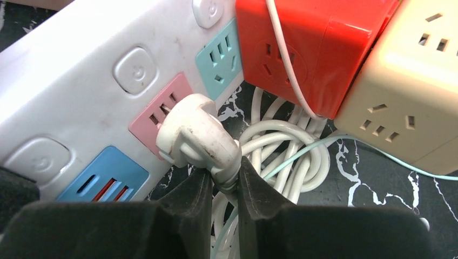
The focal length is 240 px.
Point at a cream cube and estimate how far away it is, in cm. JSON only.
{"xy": [411, 81], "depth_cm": 9.8}
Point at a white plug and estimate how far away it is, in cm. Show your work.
Position in the image: (197, 135)
Edges: (168, 116), (240, 164)
Size in the image = sqrt((240 - 168)^2 + (164 - 116)^2) = 87 px
Real size ≈ 3.8 cm
Depth = focal length * real size / size in the image = 240 * 3.8 / 87 = 10.5 cm
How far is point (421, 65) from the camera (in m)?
0.097
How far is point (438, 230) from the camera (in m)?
0.190
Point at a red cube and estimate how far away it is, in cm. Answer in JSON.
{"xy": [313, 48], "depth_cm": 11.3}
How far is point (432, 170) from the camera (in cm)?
12.3
